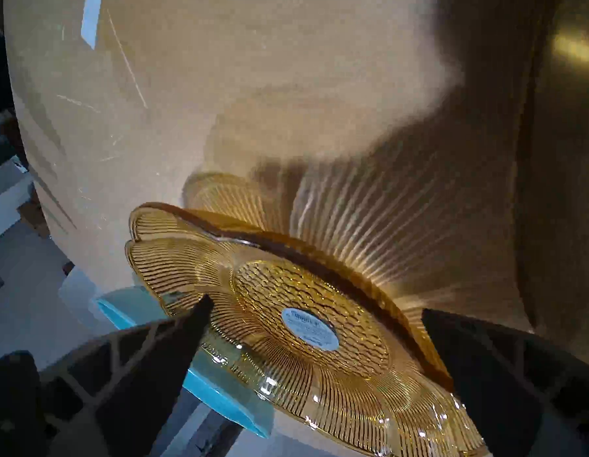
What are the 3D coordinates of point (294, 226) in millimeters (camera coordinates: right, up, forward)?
(-1, 1, 140)

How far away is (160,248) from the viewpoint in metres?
0.179

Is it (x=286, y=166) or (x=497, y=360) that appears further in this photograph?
(x=286, y=166)

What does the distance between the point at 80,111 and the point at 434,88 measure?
0.668 ft

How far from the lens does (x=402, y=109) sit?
80mm

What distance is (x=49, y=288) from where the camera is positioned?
3202 mm

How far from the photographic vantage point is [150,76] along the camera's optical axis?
128 millimetres

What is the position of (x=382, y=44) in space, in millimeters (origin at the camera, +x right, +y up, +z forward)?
(21, 45, 72)

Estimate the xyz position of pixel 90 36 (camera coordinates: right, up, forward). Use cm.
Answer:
(-9.5, 8.7, 13.2)

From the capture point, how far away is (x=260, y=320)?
211mm

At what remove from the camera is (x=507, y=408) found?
0.211ft

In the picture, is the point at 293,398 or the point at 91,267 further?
the point at 91,267

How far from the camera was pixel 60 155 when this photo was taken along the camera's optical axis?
0.256 meters

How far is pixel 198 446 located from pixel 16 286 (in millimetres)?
2520

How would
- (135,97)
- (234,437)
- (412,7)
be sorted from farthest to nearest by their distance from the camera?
(234,437) → (135,97) → (412,7)

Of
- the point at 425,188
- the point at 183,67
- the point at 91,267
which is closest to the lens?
the point at 425,188

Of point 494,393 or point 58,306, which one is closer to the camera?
point 494,393

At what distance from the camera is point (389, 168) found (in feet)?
0.308

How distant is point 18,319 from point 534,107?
13.792ft

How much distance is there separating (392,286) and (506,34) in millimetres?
97

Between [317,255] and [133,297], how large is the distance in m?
0.217

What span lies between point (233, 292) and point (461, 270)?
0.139 m

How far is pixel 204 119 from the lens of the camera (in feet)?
0.418
